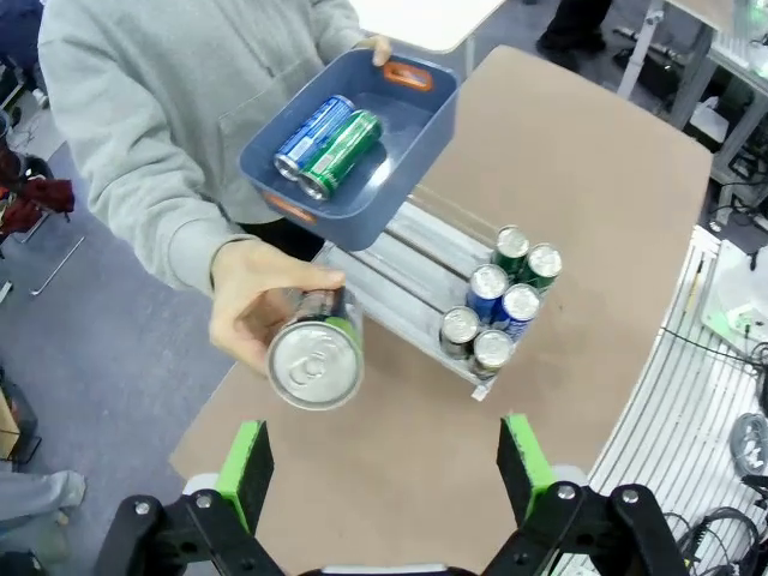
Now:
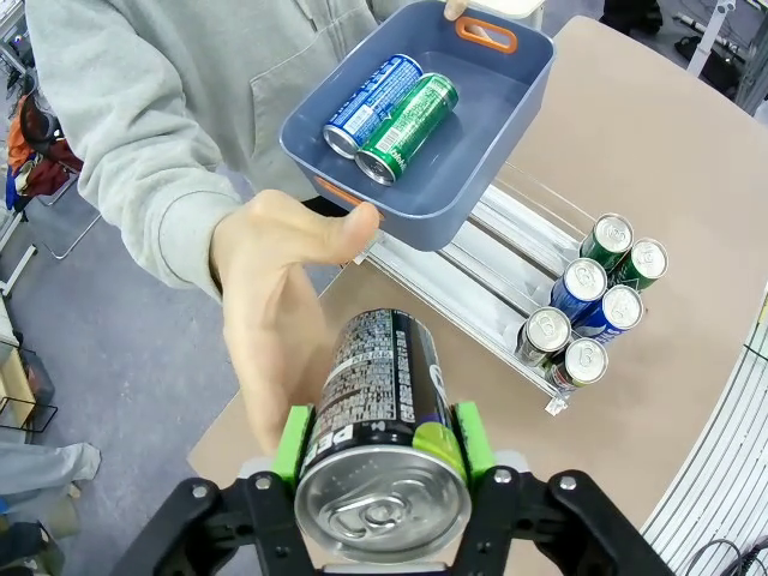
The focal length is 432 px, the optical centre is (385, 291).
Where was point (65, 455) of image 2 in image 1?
[52, 482]
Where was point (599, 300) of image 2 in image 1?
[500, 298]
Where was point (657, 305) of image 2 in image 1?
[570, 301]
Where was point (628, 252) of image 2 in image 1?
[527, 256]
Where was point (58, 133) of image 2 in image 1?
[30, 173]
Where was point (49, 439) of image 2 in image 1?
[35, 469]
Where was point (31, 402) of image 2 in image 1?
[16, 433]
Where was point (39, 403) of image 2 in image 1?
[23, 434]
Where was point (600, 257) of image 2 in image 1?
[504, 262]
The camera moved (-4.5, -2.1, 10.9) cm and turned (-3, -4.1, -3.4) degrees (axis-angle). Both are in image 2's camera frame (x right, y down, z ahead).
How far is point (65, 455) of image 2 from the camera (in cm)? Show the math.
Same point in image 1: (52, 482)
Lens distortion: too large to triangulate
Depth by eye ≈ 139.8 cm
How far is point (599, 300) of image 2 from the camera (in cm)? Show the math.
Same point in image 1: (500, 298)
Lens distortion: too large to triangulate
Depth by eye ≈ 45.7 cm
